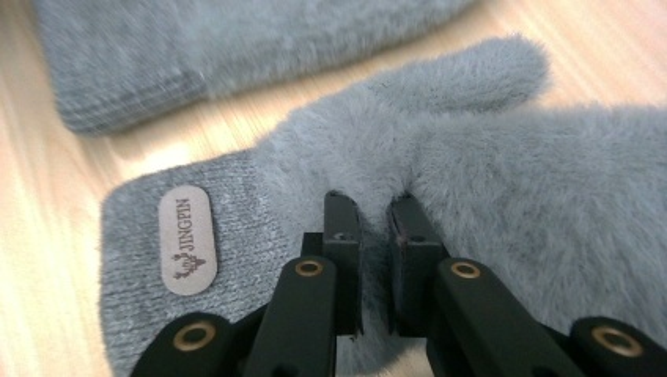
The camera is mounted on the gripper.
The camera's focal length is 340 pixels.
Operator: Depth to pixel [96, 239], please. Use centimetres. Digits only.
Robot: 15.0
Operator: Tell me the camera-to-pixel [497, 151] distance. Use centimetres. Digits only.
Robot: 9.8
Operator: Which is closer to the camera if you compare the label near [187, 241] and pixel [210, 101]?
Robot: label near [187, 241]
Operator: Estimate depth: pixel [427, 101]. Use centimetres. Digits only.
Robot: 10.5
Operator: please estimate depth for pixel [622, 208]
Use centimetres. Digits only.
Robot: 9.4
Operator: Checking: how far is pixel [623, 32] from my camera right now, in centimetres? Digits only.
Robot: 16.8
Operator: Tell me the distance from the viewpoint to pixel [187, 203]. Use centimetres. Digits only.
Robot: 13.1
